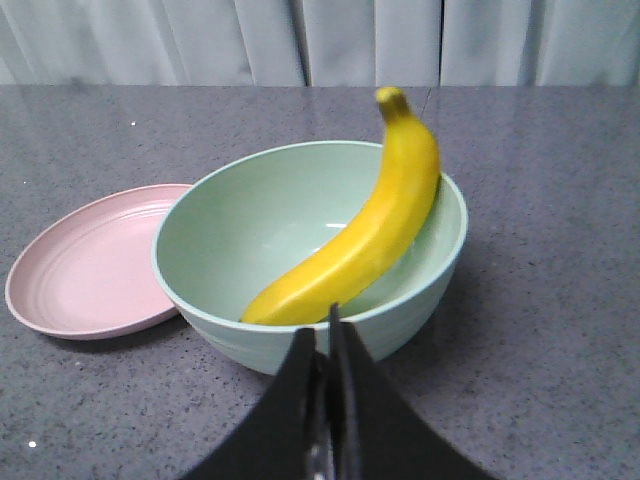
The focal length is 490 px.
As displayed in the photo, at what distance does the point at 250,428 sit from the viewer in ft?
0.240

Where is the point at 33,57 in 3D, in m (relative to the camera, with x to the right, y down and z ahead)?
(-0.493, -0.298, 0.865)

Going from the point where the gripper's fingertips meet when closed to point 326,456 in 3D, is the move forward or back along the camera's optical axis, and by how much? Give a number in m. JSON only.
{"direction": "back", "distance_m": 0.019}

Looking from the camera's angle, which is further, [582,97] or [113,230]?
[582,97]

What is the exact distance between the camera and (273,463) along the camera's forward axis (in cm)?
6.4

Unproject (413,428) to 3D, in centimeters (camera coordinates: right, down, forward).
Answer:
(1.4, 2.9, 7.2)

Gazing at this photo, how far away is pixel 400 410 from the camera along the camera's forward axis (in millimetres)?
77

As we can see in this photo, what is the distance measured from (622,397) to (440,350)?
0.107m

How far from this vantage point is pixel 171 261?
1.052 feet

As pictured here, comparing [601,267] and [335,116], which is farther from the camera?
[335,116]

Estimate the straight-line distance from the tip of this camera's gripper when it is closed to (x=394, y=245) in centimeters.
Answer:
21.8

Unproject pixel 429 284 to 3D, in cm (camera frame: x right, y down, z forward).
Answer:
(5.7, 2.9, 25.1)

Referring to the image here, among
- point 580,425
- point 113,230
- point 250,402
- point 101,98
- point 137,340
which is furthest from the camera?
point 101,98

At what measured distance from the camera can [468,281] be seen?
0.385 meters

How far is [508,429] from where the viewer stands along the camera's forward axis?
28.7 centimetres

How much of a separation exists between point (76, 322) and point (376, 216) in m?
0.252

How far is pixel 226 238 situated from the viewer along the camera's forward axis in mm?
381

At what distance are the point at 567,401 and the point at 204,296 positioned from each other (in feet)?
0.781

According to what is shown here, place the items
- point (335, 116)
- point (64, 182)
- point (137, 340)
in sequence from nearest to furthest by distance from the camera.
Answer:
point (137, 340)
point (64, 182)
point (335, 116)

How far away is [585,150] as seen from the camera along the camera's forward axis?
517mm

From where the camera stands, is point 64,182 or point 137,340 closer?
point 137,340

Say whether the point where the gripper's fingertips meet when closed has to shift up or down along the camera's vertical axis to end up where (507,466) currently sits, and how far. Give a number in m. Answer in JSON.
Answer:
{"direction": "down", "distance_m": 0.097}

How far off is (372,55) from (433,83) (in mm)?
95

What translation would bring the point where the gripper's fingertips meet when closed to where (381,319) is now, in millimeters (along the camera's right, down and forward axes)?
(29, 13, 128)

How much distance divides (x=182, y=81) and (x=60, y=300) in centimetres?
49.3

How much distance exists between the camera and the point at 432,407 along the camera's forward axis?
30.3cm

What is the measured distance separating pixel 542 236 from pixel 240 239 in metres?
0.252
